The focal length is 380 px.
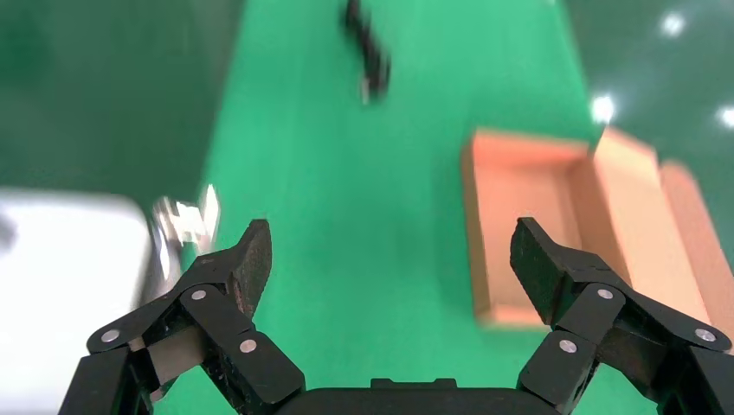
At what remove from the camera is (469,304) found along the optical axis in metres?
0.451

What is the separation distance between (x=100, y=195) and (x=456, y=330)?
1.477 feet

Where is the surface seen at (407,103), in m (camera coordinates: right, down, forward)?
(0.057, -0.164, 0.573)

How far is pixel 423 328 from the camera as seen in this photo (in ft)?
1.409

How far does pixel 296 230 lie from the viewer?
1.497 ft

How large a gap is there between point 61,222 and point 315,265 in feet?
0.934

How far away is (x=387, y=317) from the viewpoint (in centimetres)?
42.8

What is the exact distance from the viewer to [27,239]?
0.401 metres

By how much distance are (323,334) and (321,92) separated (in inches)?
13.41

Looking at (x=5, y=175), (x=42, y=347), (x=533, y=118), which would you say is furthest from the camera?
(x=533, y=118)

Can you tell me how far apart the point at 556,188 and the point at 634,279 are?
15.6cm

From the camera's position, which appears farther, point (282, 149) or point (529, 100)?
point (529, 100)

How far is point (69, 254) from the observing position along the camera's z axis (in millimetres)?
403

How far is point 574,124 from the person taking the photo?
601 mm

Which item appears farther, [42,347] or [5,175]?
[5,175]

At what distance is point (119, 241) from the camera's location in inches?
16.47

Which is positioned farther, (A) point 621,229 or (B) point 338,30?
(B) point 338,30

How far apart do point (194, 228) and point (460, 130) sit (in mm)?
391

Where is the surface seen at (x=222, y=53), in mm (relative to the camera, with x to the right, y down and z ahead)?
(-219, -237, 561)

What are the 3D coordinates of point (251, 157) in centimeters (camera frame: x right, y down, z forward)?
(-15.3, -7.0, 48.8)

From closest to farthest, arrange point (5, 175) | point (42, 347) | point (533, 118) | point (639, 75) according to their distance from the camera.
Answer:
1. point (42, 347)
2. point (5, 175)
3. point (533, 118)
4. point (639, 75)

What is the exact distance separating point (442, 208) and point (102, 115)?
1.530ft

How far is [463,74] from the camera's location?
0.615 metres
